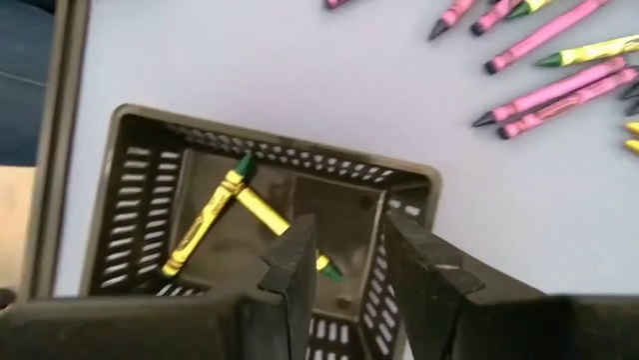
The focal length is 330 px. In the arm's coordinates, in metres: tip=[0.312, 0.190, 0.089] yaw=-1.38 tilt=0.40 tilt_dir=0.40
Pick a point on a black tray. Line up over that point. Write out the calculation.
Black tray: at (270, 209)
Going straight down, the gripper lands at: (347, 213)
Offset right in the picture ~ -0.046 m
Offset up in the picture ~ 0.003 m
Picture right, in the arm's axes = (cos(yaw), sin(yaw)) = (cos(-1.38), sin(-1.38)) = (0.190, -0.982)
Picture up, in the arm's axes = (-sin(yaw), cos(yaw)) = (0.982, 0.190)
Move = offset right * picture right + offset up * picture up = -0.046 * (0.190, -0.982) + 0.003 * (0.982, 0.190) = (-0.006, 0.046) m
New position = tip + move = (0.312, 0.190) + (-0.006, 0.046) = (0.306, 0.236) m
Distance to move = sqrt((-0.006)**2 + 0.046**2) = 0.046 m
Lined up before the move (within 0.02 m)? 0.046 >= 0.02, so no
